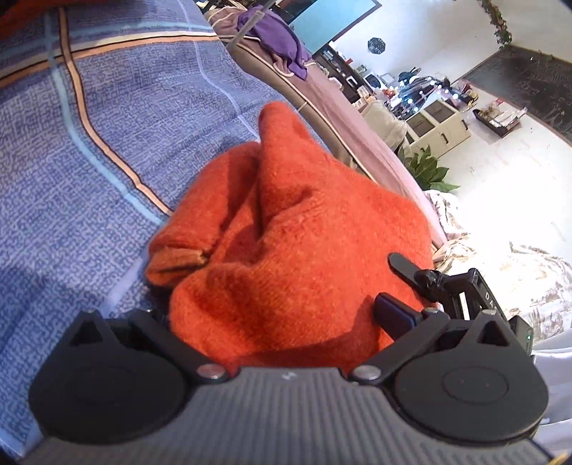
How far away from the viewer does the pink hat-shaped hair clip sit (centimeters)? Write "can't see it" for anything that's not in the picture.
can't see it
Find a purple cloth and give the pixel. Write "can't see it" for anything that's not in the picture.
<279, 39>
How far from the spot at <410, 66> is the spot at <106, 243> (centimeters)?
distance from the spot at <106, 243> to the spot at <410, 66> is roughly 535 cm
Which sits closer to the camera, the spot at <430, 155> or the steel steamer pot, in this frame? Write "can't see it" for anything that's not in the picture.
can't see it
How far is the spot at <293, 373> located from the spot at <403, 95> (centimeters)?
The direct distance between the spot at <293, 373> and the spot at <403, 95> works out to 444 cm.
